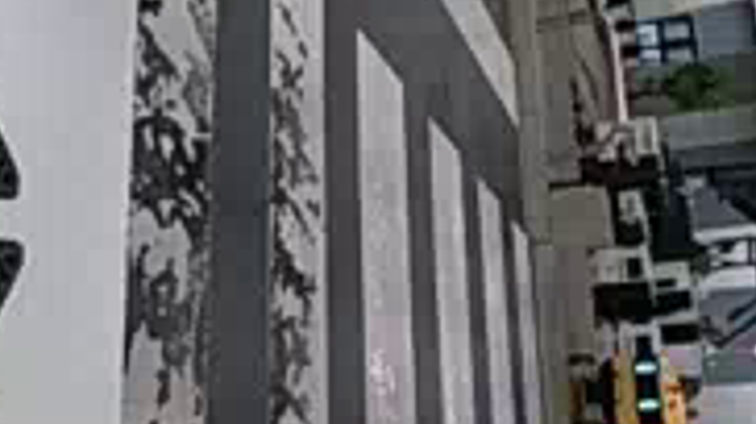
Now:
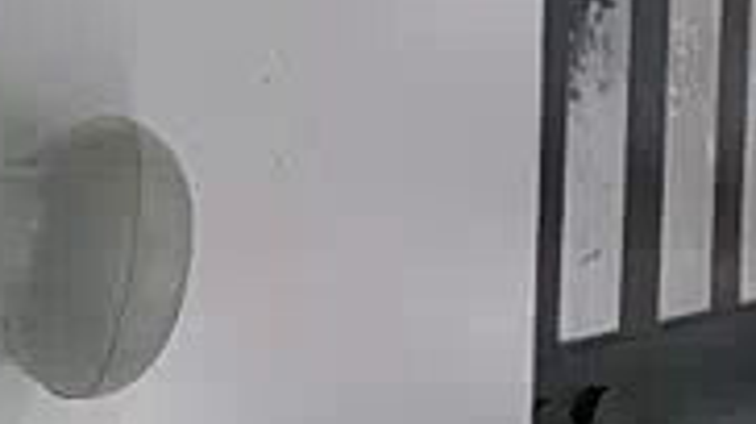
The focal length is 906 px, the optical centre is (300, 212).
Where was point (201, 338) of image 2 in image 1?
out of view
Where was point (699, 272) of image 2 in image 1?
out of view
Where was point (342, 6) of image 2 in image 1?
out of view
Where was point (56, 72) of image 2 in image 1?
out of view
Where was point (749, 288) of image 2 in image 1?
out of view
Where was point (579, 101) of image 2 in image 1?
out of view
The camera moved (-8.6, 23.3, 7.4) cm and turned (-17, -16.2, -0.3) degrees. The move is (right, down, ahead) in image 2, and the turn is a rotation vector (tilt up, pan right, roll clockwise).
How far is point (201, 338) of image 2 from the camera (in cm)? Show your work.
Same point in image 1: out of view, so can't triangulate
Estimated depth ≈ 30.6 cm
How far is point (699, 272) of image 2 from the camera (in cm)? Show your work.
Same point in image 1: out of view, so can't triangulate
Estimated depth ≈ 314.4 cm
